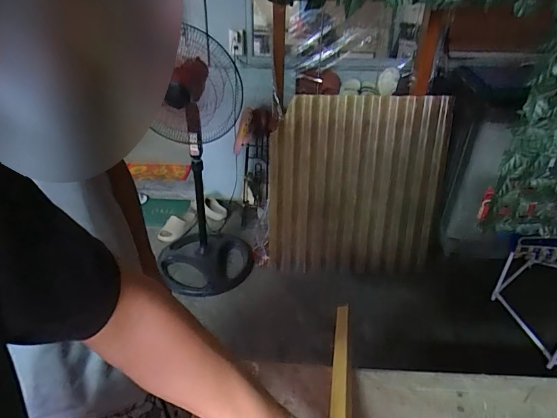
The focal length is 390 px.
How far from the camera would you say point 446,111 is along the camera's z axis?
1816 millimetres

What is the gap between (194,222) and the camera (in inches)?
87.37

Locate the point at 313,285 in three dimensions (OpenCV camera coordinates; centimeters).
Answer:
(17.2, 36.9, 191.1)

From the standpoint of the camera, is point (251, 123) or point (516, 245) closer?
point (516, 245)

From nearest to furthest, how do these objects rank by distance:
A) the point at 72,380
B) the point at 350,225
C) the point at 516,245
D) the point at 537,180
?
the point at 72,380, the point at 537,180, the point at 516,245, the point at 350,225

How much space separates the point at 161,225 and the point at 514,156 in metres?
1.882

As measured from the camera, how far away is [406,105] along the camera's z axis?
65.93 inches

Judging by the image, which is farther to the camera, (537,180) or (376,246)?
(376,246)

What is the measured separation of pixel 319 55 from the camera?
70.60 inches

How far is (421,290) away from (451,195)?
19.88 inches

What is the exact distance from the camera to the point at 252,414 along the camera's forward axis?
399 millimetres

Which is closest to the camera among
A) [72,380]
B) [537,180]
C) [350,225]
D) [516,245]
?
[72,380]

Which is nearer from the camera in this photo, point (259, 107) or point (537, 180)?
point (537, 180)

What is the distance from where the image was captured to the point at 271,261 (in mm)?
2003

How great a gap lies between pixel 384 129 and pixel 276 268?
842 mm

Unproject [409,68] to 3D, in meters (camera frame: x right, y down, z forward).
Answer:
(0.649, -0.693, 1.946)

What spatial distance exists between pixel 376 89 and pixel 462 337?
1.387 metres

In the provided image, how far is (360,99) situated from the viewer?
1.659m

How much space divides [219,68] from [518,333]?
1716 millimetres

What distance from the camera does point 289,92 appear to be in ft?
6.339

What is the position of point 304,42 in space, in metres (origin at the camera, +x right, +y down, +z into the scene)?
(0.119, -0.765, 1.809)

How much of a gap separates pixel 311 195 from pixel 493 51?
1.136 metres

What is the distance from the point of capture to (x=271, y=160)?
6.774ft
